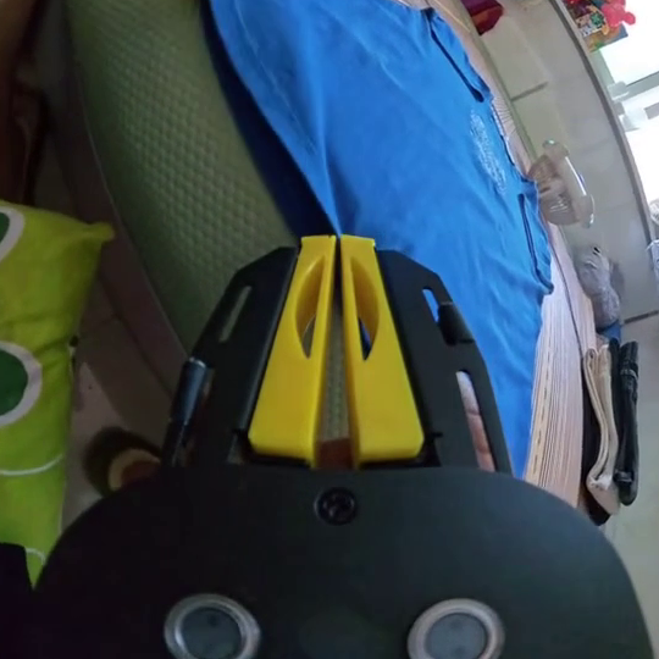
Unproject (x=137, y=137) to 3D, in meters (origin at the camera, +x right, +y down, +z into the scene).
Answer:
(-0.160, -0.147, 0.224)

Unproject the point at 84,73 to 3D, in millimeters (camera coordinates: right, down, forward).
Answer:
(-245, -229, 218)

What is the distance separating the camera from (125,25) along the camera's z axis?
0.183 meters

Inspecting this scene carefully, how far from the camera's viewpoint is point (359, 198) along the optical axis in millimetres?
260

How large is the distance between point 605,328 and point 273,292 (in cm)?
261.6

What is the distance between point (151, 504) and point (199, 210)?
0.775 ft

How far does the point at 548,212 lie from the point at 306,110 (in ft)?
4.457

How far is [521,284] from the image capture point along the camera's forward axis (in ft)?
1.755

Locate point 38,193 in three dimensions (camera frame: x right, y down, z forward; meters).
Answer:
(-0.599, -0.234, 0.512)

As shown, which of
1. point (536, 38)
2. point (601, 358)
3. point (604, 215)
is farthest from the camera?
point (604, 215)

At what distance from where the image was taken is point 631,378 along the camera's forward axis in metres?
0.826

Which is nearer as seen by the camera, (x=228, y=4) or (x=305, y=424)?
(x=305, y=424)

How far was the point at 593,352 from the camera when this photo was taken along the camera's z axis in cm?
100.6

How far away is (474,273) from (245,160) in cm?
29.6

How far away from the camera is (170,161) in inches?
9.04

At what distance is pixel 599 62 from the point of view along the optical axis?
137.7cm

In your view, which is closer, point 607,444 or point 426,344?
point 426,344

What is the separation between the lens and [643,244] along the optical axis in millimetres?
1813

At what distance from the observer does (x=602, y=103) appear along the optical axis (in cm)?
145.5

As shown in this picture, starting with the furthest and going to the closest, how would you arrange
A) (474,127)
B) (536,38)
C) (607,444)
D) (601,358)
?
1. (536,38)
2. (601,358)
3. (607,444)
4. (474,127)

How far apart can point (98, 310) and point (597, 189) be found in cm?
273.2

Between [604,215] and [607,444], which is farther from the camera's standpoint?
[604,215]

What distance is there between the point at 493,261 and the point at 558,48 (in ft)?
7.319
